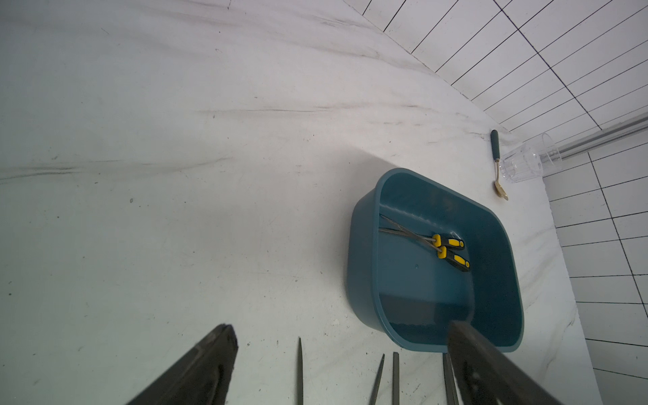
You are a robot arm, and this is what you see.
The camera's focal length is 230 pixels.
[request] Estimate the distance between the camera and the spot at <533, 29>.
[reply] I'd say 43.6 cm.
[request] The spot at <319, 386> is how far from the camera?
[reply] Approximately 20.6 cm.
[request] Does the camera see the spot at <340, 207> from a shorter distance than the spot at <486, 17>? True or false?
[reply] True
